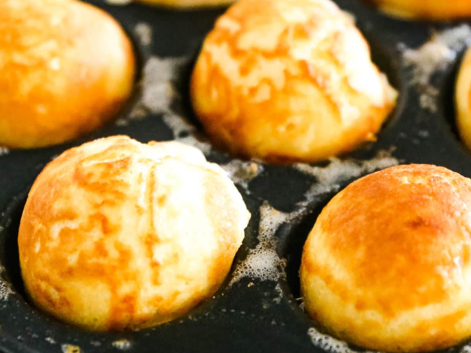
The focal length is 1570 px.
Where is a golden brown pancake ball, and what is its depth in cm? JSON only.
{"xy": [128, 233], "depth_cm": 34.4}
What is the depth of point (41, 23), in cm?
38.3
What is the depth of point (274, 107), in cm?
37.4
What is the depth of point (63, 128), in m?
0.383
